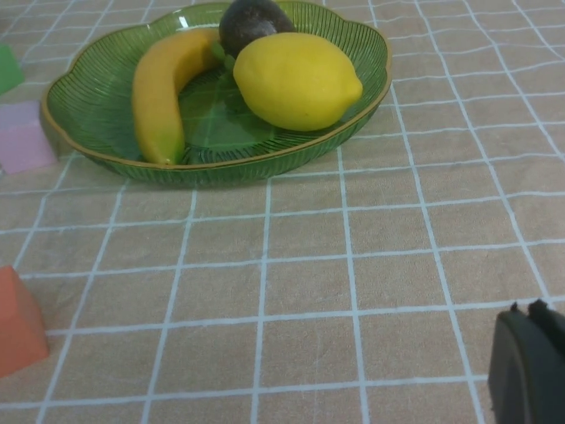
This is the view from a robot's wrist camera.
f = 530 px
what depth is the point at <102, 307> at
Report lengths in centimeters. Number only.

29.0

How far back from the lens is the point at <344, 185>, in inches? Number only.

13.5

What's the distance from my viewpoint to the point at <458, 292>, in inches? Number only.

10.6

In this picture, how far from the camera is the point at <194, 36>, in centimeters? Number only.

44.8

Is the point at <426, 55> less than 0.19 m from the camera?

no

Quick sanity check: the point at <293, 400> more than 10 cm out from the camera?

yes

